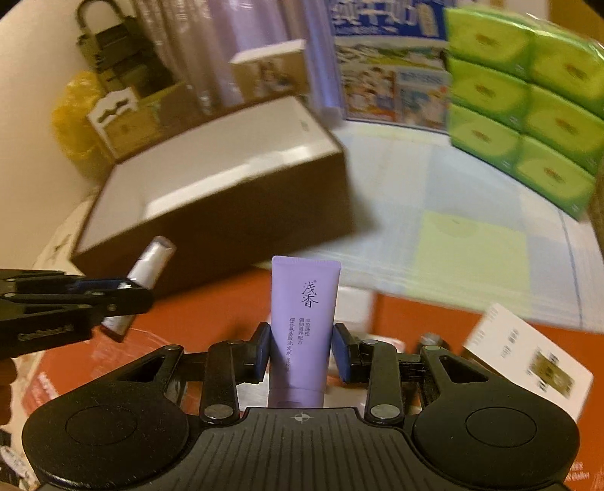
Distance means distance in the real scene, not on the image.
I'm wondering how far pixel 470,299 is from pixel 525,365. 98 millimeters
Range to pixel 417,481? 33 millimeters
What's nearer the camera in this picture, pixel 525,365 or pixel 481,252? pixel 525,365
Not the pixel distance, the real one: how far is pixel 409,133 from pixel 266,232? 354 millimeters
